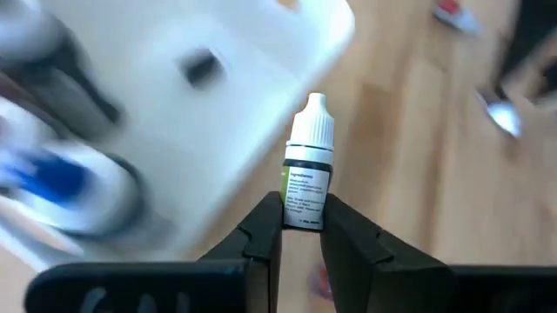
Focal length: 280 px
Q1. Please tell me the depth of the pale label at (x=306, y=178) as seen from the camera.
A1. 93 millimeters

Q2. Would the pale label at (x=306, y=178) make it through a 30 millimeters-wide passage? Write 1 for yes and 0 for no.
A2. 1

